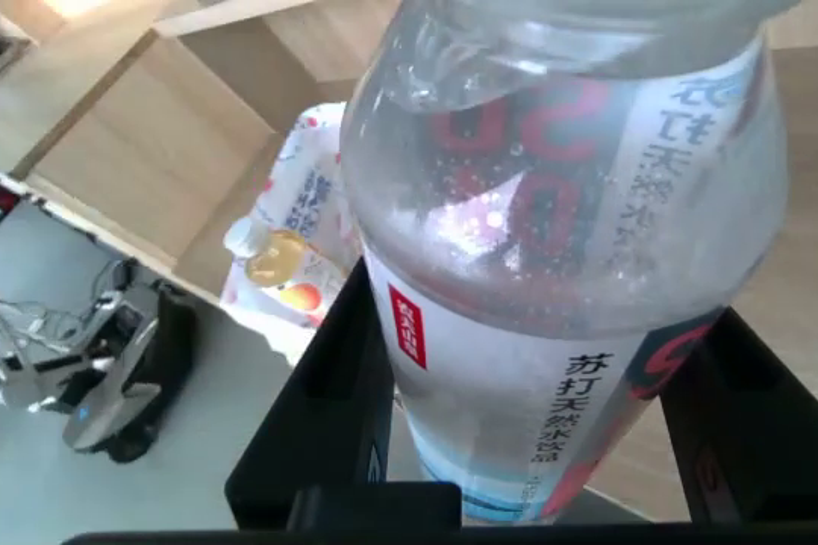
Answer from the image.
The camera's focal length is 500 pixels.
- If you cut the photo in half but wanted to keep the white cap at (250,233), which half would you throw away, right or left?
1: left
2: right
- 2: right
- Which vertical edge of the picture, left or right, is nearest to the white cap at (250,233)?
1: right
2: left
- 2: left
